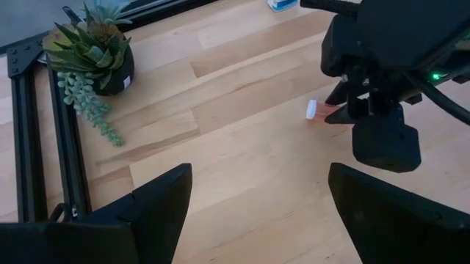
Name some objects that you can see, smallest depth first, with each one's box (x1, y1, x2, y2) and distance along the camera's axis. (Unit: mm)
- potted succulent plant: [43, 1, 134, 146], 276 mm
- black metal frame: [0, 0, 217, 222], 383 mm

